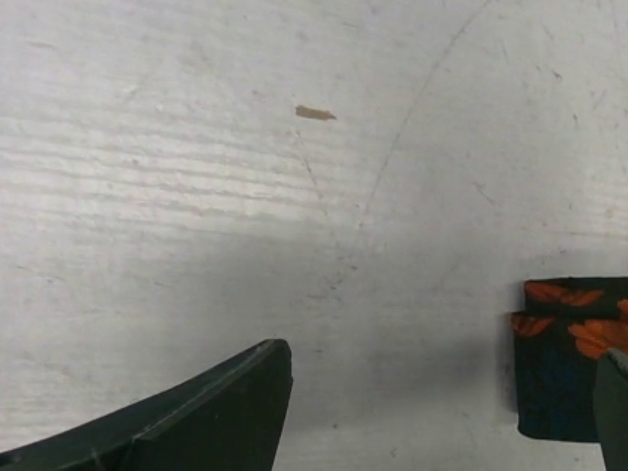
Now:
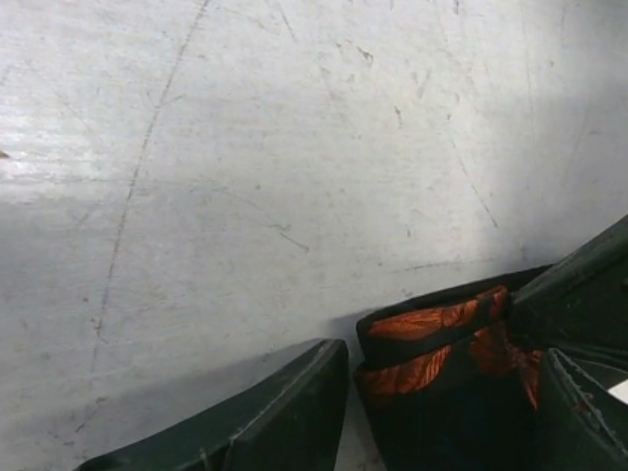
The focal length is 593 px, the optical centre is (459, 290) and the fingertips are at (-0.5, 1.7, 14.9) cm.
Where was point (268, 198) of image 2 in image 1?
[473, 165]
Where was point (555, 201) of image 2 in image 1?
out of view
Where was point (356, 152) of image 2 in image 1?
[539, 142]
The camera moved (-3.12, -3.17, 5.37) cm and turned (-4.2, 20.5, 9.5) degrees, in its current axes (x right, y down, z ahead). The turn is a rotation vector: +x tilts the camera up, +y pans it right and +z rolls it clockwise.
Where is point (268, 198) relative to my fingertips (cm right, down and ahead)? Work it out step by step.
Same point in image 1: (473, 165)
Lens distortion: small
Without the rotation = (473, 165) rotated by (4.2, -20.5, -9.5) degrees = (225, 127)
Parallax in y = 127 − 198 = -71 px
Pixels from centre = 127 − 290 = -163 px
Depth = (focal length × move down − pixels from centre × move ahead) ÷ parallax = (593 × (-3.17) − (-163) × 5.37) ÷ (-71) = (-1879.81 − (-875.31)) ÷ (-71) = -1004.5 ÷ (-71) = 14.1 cm
Right of the camera = (x − centre x) × depth ÷ focal length = (268 − 459) × 14.1 ÷ 593 = -4.5 cm
Down from the camera = (y − centre y) × depth ÷ focal length = (198 − 290) × 14.1 ÷ 593 = -2.2 cm
Offset = (right, down, depth) − fingertips = (-4.5, -2.2, 14.1) − (-0.5, 1.7, 14.9) = (-4.0, -3.9, -0.8) cm
Would the fingertips close on that exact spot? no
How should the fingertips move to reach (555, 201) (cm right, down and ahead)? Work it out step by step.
Same point in image 1: out of view, so can't triangulate
Depth ≈ 20.9 cm
Right of the camera = (x − centre x) × depth ÷ focal length = (555 − 459) × 20.9 ÷ 593 = 3.4 cm
Down from the camera = (y − centre y) × depth ÷ focal length = (201 − 290) × 20.9 ÷ 593 = -3.1 cm
Offset = (right, down, depth) − fingertips = (3.4, -3.1, 20.9) − (-0.5, 1.7, 14.9) = (3.9, -4.8, 6.0) cm
Would the fingertips close on that exact spot? no
